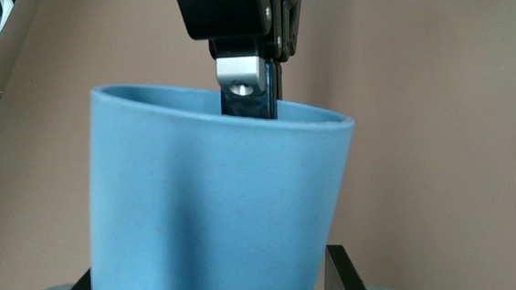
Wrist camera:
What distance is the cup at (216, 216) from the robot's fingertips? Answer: Roughly 7.3 cm
